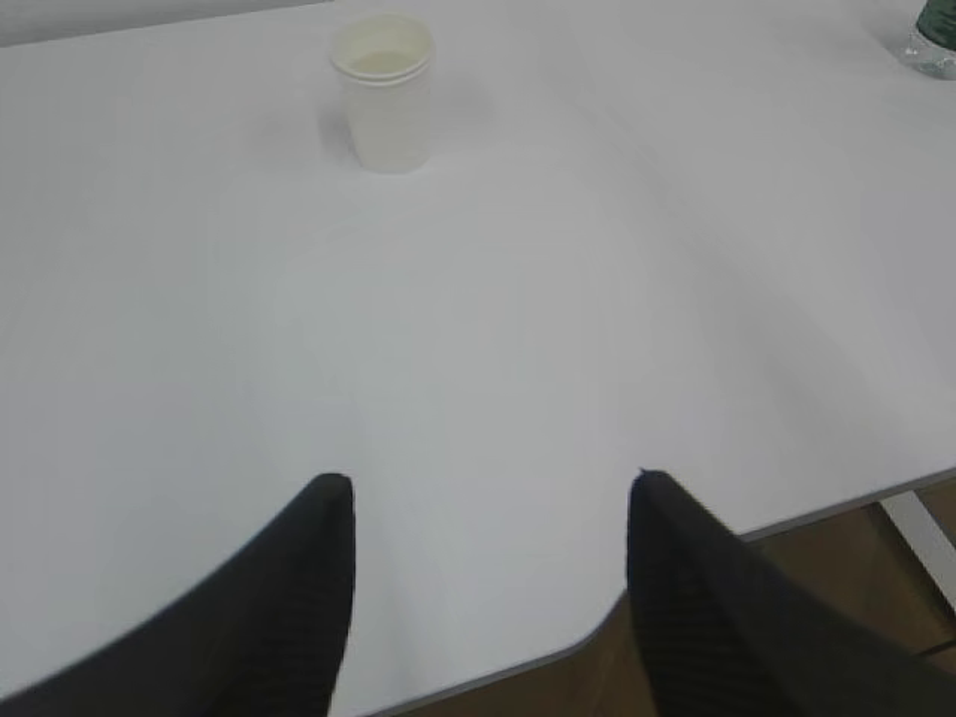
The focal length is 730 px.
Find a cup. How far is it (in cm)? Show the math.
Location: (386, 90)
Edges: (341, 89), (429, 95)
Apparent size = sqrt((429 - 341)**2 + (95 - 89)**2) = 88 px
Real size ~ 5.8 cm
Distance from the camera = focal length * real size / apparent size = 730 * 5.8 / 88 = 48.1 cm
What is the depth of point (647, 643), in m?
0.108
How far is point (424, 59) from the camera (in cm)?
47.1
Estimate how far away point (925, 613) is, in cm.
102.2
